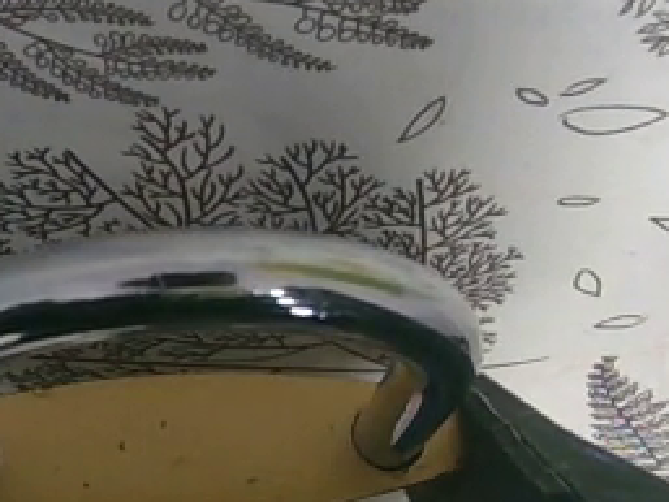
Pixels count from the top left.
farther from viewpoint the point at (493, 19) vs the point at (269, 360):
the point at (269, 360)
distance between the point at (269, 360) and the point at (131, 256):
2.7 centimetres
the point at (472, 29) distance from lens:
10.5 centimetres
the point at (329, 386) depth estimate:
12.4 centimetres
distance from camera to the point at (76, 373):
12.0 centimetres
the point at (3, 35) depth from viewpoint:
9.8 centimetres
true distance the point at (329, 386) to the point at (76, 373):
3.0 centimetres
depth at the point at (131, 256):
10.5 centimetres
